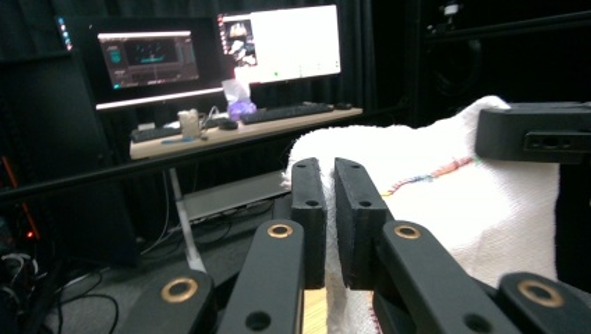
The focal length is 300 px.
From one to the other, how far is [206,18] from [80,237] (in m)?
1.245

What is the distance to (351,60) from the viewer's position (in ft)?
7.443

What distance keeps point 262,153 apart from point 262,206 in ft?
1.265

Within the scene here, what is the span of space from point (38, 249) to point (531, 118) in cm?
198.0

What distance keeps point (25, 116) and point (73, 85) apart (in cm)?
38.0

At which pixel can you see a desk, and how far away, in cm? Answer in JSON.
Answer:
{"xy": [237, 132], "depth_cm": 119.5}

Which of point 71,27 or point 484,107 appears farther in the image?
point 71,27

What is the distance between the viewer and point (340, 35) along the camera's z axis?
166.8 cm

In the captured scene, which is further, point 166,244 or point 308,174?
point 166,244

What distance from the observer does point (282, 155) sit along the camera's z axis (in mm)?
2120

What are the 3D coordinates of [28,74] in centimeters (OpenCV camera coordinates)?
(-112.1, -39.0, 126.0)

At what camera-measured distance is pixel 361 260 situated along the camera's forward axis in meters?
0.080

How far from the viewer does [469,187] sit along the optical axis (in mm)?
129

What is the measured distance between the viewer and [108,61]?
4.064ft

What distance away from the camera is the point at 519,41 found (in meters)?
1.102

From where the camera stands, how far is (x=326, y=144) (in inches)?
4.40

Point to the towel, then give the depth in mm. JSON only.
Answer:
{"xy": [446, 209], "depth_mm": 118}

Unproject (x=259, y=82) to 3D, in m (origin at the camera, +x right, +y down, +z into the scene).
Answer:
(-0.189, -0.444, 1.588)

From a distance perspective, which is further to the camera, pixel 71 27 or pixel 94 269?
pixel 94 269
